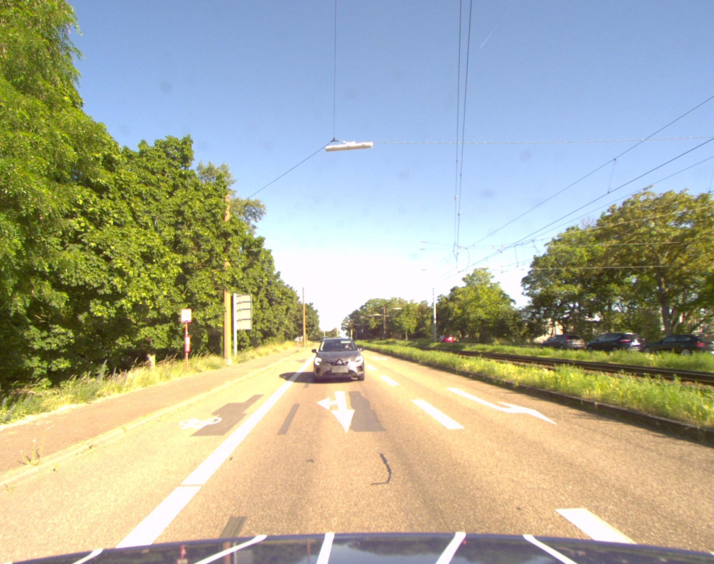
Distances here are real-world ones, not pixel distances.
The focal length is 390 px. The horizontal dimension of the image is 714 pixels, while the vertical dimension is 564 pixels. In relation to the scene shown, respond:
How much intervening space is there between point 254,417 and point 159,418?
6.66 ft

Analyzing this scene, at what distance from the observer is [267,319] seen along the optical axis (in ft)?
140

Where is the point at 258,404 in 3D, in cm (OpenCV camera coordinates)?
(-262, 323, 964)

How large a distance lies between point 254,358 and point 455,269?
16928mm

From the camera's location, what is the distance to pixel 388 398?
10.1 m

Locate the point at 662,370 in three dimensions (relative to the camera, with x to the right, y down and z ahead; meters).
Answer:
(11.66, 3.48, 15.34)

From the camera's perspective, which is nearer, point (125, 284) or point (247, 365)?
point (125, 284)

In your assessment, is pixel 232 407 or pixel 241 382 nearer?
pixel 232 407

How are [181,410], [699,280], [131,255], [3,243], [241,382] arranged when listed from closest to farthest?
[3,243] < [181,410] < [131,255] < [241,382] < [699,280]

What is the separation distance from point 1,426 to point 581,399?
37.6 ft

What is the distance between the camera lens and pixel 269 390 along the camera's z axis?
12292 millimetres

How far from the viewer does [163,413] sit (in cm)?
818

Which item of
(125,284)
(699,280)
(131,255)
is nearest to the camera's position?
(125,284)

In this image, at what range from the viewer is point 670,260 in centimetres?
3295

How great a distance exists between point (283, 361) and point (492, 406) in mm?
21198

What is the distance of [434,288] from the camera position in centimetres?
7844

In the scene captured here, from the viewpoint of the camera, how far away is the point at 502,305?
6844cm

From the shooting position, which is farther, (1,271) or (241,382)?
(241,382)

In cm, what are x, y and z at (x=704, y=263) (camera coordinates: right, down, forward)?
(2807, -121, 3411)

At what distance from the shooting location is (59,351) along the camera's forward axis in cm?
976

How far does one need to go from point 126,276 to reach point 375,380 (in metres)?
8.87

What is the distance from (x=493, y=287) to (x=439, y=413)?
210 ft

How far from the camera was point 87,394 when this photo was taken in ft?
30.9
